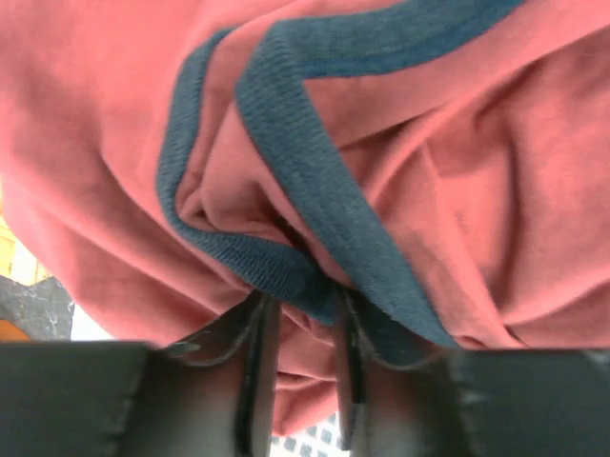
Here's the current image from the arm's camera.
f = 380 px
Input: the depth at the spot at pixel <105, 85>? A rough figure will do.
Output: Around 13 cm
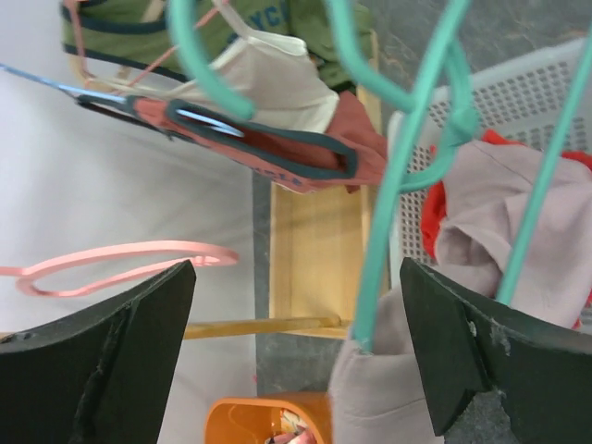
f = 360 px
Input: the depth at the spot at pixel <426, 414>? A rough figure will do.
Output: Around 14 cm
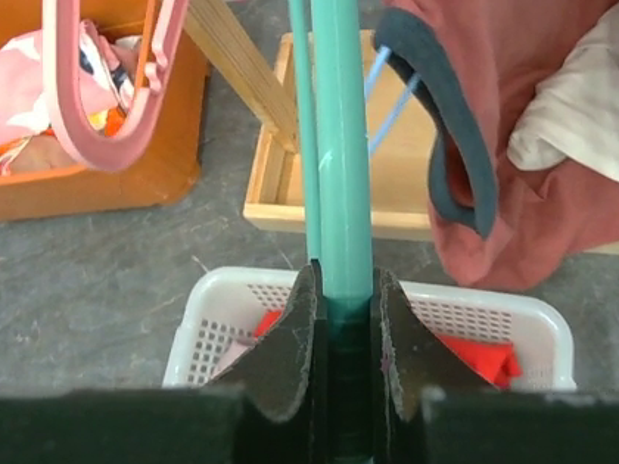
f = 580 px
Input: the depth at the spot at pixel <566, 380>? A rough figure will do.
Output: Around 44 cm
